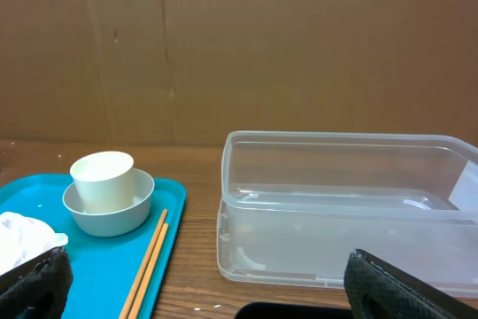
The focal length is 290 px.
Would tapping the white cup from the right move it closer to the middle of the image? no
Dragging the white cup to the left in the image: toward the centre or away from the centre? away from the centre
